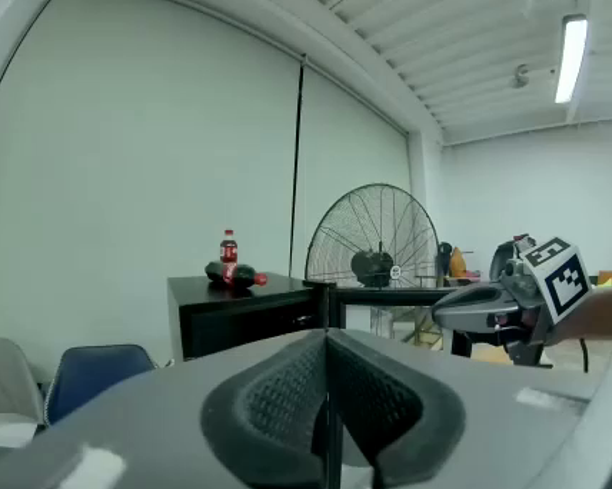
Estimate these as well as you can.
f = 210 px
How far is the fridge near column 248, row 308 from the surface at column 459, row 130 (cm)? 356 centimetres
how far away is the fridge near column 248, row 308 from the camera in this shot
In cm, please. 45 centimetres
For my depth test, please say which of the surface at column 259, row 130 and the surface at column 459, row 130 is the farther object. The surface at column 459, row 130
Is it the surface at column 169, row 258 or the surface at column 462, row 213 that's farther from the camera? The surface at column 462, row 213
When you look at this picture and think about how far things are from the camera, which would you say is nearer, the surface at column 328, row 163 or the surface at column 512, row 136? The surface at column 328, row 163
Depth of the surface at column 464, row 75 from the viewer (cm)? 147 centimetres
